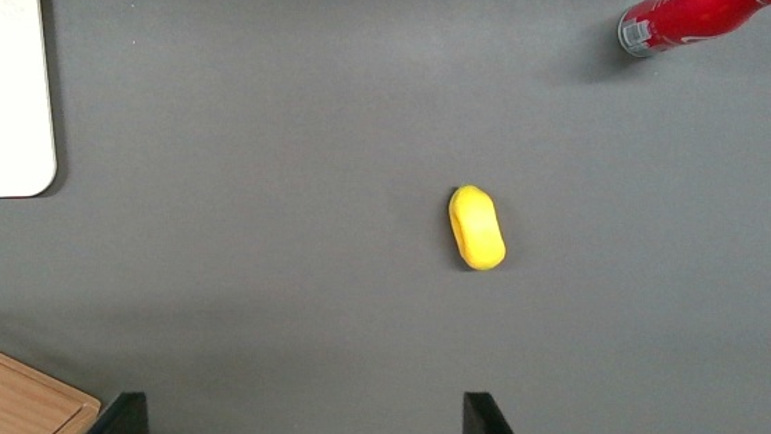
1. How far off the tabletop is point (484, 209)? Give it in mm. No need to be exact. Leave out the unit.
50
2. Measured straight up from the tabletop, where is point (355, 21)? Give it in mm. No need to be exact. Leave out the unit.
0
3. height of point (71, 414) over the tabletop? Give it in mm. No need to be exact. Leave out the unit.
53
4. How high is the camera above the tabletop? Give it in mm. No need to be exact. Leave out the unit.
553
